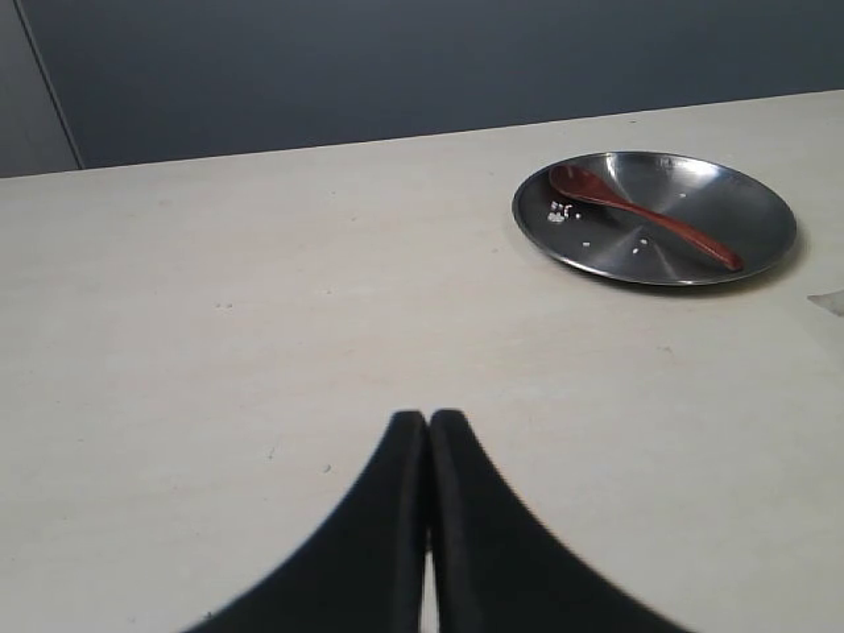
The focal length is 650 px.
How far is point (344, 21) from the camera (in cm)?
75.7
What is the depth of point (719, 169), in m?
0.523
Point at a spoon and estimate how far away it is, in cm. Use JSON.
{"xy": [686, 234], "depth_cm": 45.5}
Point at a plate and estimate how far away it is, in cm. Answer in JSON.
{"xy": [753, 210], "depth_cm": 48.3}
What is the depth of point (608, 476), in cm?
31.0
